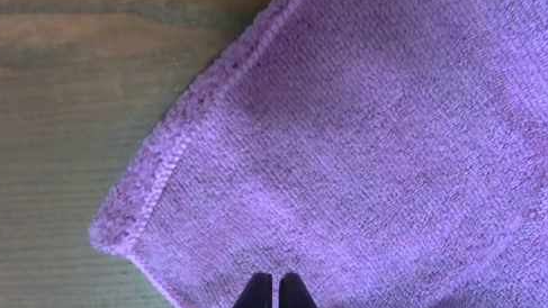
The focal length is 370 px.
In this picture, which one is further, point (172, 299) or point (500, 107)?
point (172, 299)

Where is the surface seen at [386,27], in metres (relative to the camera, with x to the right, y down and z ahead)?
(0.038, -0.043, 0.125)

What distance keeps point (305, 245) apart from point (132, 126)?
8.3 cm

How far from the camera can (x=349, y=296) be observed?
149mm

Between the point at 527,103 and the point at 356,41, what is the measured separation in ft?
0.212

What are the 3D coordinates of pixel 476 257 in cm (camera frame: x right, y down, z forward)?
(7.9, 4.1, 14.2)

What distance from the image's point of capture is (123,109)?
14.0 centimetres

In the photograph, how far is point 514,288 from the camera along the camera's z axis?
142 millimetres

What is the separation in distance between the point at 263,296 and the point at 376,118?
0.081m

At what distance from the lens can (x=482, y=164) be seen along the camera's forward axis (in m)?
0.135

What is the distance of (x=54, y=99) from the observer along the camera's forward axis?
0.140 metres

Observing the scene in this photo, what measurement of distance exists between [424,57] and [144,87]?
0.102 meters

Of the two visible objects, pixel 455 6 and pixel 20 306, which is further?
pixel 20 306

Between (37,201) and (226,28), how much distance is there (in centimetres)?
10.7

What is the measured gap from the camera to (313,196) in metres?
0.139

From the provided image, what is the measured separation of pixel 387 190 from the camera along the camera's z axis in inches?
5.47

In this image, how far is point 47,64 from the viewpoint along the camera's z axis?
0.137m

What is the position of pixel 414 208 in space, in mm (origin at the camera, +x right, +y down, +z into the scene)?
(54, 21, 139)

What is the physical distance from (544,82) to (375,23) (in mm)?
63

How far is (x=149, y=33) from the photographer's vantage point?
133 millimetres
